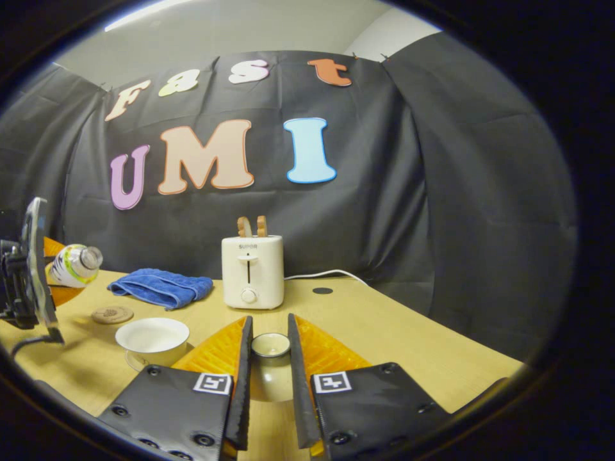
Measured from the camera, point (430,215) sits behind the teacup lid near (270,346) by five hundred seventy-seven millimetres.
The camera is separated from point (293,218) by seven hundred thirty-one millimetres.
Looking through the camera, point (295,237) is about seven hundred nineteen millimetres away.
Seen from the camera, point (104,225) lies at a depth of six hundred twenty-five millimetres.
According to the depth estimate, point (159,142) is six hundred fifty-one millimetres from the camera.
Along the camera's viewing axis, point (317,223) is seven hundred twenty-one millimetres out.
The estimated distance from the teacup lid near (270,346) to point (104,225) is one thousand eighty-three millimetres.
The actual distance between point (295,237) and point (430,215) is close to five hundred twenty-seven millimetres.
